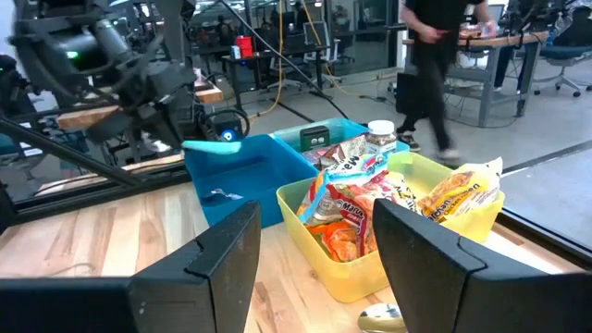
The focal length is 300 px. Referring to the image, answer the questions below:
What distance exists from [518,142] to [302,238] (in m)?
2.955

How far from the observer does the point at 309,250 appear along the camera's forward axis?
0.369 metres

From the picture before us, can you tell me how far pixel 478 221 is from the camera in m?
0.364

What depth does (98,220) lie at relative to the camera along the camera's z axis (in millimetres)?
541

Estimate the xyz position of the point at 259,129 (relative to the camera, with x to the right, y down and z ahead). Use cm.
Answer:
(-38.8, -38.9, 340.2)

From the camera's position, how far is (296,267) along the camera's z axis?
1.288ft

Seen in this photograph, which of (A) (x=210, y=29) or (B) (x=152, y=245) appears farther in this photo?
(A) (x=210, y=29)

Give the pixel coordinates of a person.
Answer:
(439, 68)

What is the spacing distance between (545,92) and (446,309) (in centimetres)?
497.9

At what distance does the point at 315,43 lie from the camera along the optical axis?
4.698m

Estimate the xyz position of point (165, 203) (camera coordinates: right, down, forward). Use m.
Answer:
(-0.246, 0.074, 0.574)

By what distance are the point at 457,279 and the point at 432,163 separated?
460mm

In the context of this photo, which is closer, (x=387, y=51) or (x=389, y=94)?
(x=389, y=94)

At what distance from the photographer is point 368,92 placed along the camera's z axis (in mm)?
4557

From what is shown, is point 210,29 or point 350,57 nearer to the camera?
point 210,29

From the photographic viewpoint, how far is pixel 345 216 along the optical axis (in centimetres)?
35.6

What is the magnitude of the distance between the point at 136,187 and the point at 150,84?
11.47 inches

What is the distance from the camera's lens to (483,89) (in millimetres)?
2989
